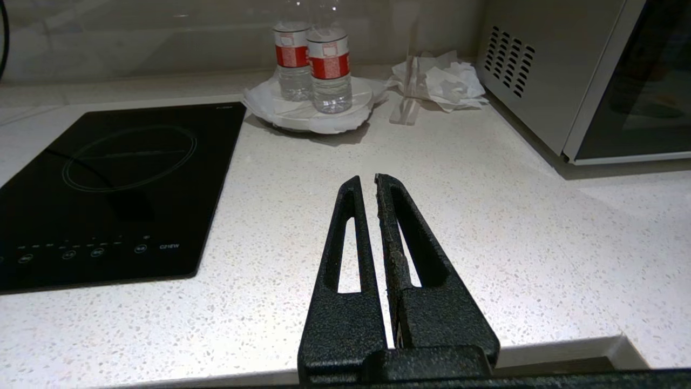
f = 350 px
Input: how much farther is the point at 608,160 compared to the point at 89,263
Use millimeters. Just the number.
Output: 80
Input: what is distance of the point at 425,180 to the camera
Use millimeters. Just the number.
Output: 468
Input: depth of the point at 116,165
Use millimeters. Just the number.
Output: 503
